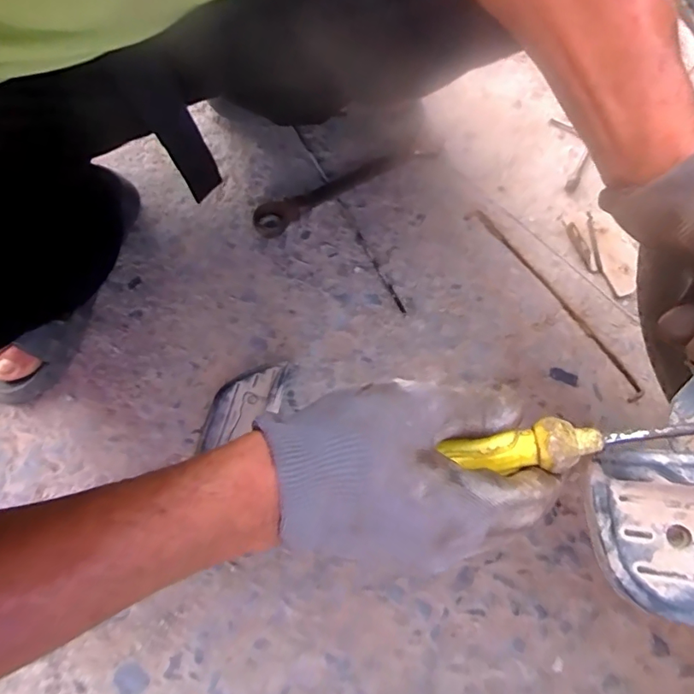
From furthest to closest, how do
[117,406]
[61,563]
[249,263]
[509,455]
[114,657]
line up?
[249,263] > [117,406] > [114,657] > [509,455] > [61,563]

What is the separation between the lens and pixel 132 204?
0.581 meters

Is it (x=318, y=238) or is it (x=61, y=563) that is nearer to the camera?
(x=61, y=563)

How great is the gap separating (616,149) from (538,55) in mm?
74

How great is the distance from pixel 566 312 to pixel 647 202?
1.173 ft

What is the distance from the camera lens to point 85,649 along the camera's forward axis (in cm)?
45.6

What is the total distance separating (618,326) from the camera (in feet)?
1.933

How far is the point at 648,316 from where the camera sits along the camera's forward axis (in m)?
0.408

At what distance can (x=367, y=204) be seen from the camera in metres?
0.625

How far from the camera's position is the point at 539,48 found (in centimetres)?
27.7

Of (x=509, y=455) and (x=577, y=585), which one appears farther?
(x=577, y=585)

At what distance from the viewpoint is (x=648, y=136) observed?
249mm

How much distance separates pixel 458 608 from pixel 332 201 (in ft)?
1.623

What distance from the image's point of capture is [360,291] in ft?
1.931

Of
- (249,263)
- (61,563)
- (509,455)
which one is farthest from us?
(249,263)

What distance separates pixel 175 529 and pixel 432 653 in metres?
0.392

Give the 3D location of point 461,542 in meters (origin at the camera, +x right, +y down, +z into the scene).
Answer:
(0.048, 0.081, 0.201)

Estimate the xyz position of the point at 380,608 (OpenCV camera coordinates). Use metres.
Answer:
(0.034, 0.262, 0.480)

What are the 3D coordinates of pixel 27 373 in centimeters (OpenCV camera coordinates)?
(-33.6, 2.7, 50.6)

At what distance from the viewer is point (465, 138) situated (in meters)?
0.675

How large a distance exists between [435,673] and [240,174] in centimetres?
61.4

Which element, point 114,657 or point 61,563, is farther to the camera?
point 114,657

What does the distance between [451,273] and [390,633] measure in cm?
40.5
